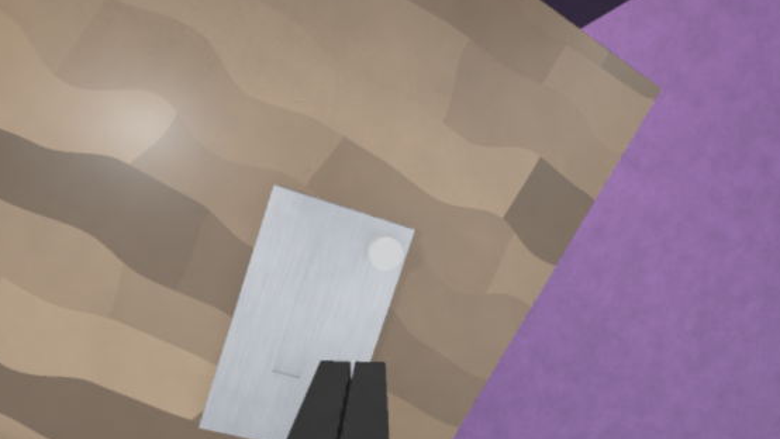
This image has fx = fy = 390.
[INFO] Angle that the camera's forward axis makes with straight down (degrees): 10
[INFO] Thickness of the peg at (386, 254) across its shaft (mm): 26
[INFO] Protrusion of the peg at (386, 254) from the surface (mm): 16
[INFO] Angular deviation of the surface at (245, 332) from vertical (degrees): 90
